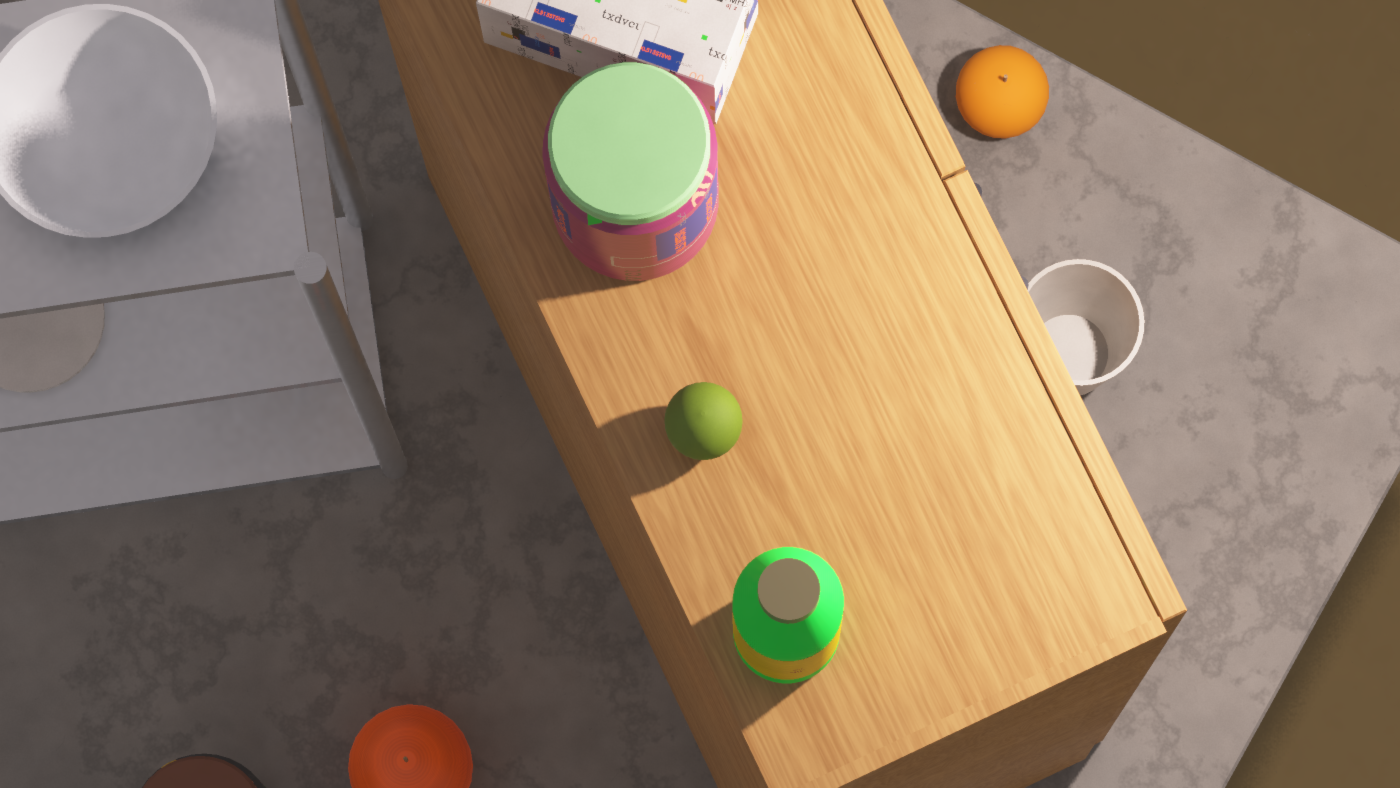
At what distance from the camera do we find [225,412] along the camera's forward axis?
2857mm

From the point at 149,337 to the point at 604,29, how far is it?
0.45 metres

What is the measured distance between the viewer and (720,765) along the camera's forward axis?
2652mm

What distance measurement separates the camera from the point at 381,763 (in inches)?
108.42

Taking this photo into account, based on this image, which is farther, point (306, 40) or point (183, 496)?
point (183, 496)

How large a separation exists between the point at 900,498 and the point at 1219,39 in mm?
1673

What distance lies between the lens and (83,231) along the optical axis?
2277 millimetres

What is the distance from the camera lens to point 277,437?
285.4 centimetres

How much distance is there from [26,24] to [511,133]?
0.850 ft

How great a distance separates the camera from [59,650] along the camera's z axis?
283.9cm

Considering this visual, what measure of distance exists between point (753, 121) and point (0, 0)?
0.78 m

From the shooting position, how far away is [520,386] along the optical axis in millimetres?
2870

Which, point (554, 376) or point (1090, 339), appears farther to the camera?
point (1090, 339)

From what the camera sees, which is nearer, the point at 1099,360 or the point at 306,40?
the point at 306,40

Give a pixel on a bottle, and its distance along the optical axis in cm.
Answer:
(787, 614), 214.0 cm

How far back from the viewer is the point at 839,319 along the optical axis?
7.576ft

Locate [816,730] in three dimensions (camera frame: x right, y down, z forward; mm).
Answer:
(59, 170, 2268)

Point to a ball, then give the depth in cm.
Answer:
[703,421], 225.9 cm

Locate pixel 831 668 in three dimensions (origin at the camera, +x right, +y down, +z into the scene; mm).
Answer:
(67, 139, 2274)
